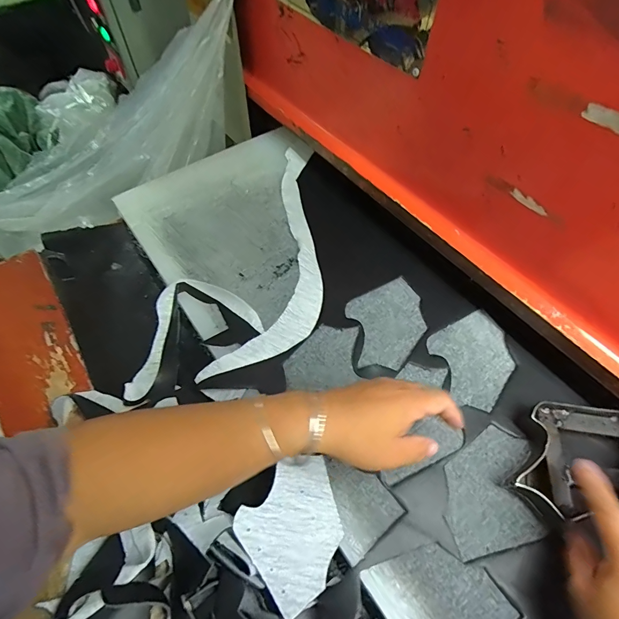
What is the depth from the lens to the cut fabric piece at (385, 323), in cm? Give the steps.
Edges: (396, 278), (396, 370)
True span across the line of sight ~ 12.0 cm
Span in pixels = 370 - 278 = 92 px
Focal length ~ 370 px
Depth = focal length * true span / span in pixels = 370 * 12.0 / 92 = 48.3 cm
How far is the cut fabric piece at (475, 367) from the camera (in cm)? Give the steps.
Edges: (444, 327), (489, 411)
True span across the line of sight ~ 11.8 cm
Span in pixels = sqrt((489 - 444)**2 + (411 - 327)**2) = 95 px
Depth = focal length * true span / span in pixels = 370 * 11.8 / 95 = 46.0 cm
